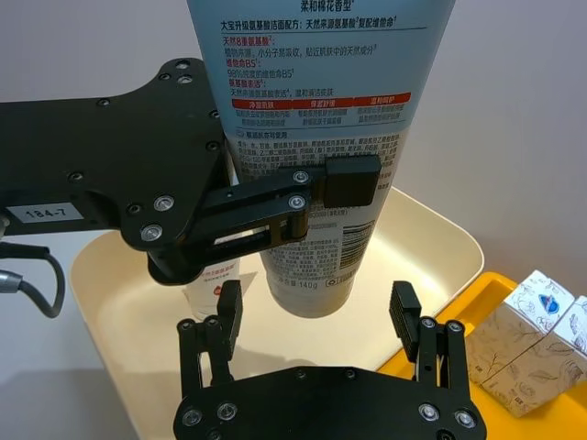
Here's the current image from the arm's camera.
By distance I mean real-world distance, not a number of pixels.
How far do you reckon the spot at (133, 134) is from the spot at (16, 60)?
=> 0.560 m
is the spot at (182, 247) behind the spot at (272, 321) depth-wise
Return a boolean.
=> False
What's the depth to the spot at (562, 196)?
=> 0.304 m
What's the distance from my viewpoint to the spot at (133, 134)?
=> 0.137 m
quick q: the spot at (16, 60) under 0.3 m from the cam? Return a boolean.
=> False
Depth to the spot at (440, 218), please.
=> 0.400 m
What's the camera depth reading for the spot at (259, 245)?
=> 0.131 m
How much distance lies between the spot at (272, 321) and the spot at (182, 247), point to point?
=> 0.270 m
